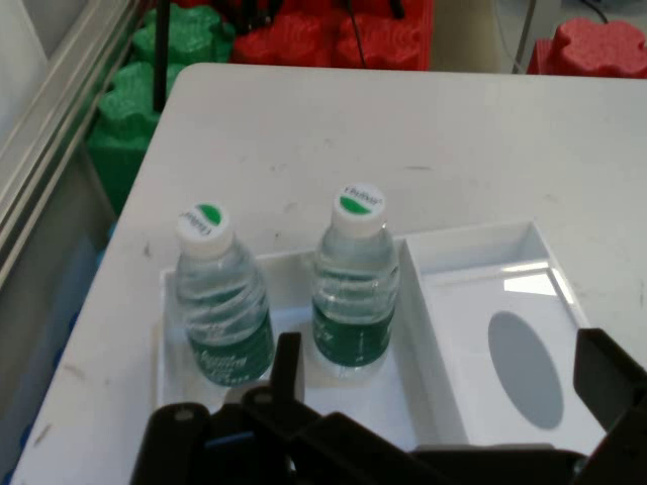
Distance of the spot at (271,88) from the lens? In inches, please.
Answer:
29.1 in
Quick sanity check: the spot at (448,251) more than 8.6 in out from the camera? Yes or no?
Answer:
yes
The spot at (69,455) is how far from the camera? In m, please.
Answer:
0.463 m
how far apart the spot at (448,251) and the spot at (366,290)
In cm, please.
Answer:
13.6 cm
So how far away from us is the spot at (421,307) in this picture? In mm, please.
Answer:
460 mm
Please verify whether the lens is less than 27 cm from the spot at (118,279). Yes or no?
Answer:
no
